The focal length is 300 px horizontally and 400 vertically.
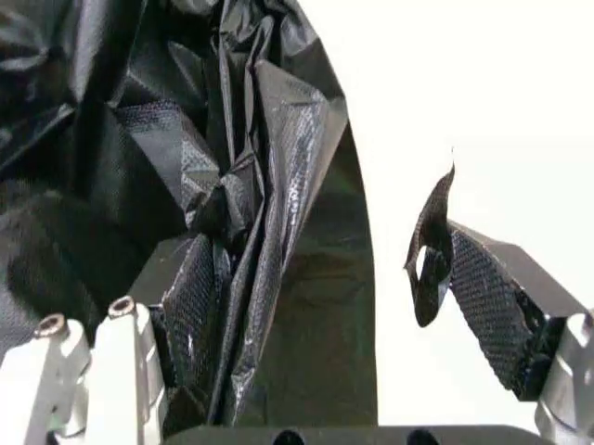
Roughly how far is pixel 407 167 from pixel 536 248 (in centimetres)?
15.5

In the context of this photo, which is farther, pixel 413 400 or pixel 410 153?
pixel 413 400

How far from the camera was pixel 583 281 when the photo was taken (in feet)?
1.020

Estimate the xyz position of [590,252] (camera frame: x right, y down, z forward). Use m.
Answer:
(0.302, 0.021, 0.303)

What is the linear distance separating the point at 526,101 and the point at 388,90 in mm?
127

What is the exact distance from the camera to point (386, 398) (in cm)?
32.4

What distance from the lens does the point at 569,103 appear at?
0.265m

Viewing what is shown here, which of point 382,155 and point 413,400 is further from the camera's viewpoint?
point 413,400

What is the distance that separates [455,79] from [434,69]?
0.020 metres

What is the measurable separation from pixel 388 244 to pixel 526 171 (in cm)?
13.8

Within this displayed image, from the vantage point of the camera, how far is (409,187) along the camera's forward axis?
0.897ft

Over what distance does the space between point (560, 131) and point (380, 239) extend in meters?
0.178

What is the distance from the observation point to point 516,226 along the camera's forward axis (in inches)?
11.43

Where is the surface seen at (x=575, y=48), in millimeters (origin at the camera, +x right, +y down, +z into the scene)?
(241, -113, 254)

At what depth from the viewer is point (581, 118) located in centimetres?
27.0

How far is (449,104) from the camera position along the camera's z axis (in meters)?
0.258

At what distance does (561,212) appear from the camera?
29.1cm

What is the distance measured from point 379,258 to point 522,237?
14.5 cm

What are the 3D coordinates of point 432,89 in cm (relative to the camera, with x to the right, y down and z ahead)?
(11.8, -8.7, 25.4)

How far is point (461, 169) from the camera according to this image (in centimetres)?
27.3
